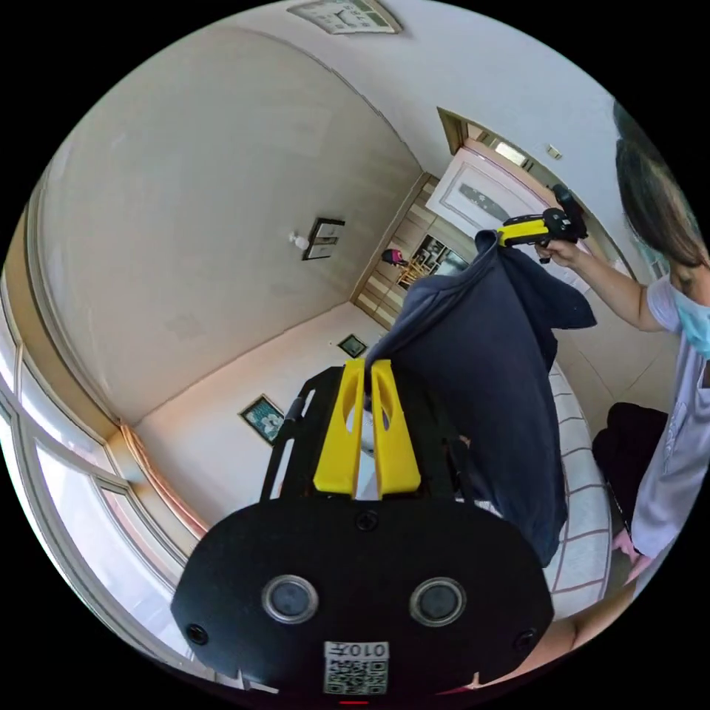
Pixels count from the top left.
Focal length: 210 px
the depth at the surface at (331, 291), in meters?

3.994

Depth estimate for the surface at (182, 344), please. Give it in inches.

72.4

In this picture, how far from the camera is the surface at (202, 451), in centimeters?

202.8

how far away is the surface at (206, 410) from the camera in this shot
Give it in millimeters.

2352

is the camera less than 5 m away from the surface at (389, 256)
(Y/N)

Y

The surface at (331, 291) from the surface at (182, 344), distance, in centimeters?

287.1

